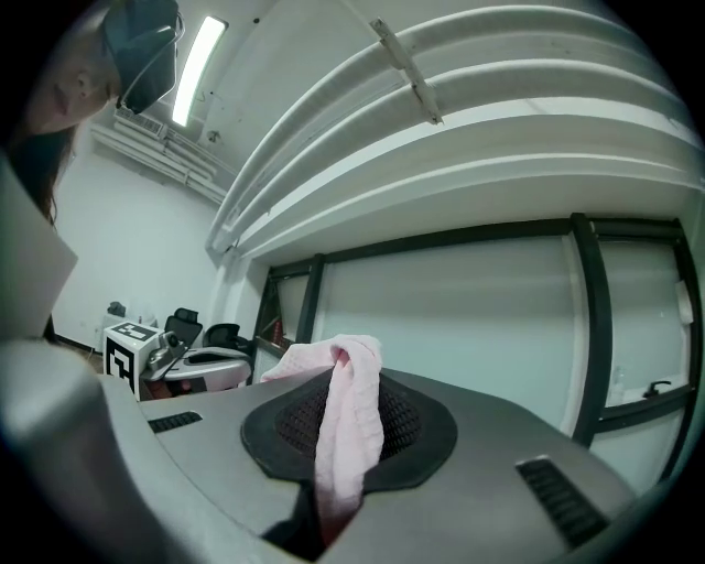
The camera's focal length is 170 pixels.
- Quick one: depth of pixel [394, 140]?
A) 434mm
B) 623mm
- B) 623mm
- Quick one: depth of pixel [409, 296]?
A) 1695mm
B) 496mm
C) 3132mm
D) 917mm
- D) 917mm
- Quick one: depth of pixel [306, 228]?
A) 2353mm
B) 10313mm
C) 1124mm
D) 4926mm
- C) 1124mm
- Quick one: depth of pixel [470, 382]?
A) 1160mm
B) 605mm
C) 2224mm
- B) 605mm
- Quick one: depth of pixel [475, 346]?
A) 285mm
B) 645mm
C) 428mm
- B) 645mm
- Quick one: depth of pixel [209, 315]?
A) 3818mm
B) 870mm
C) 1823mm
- C) 1823mm
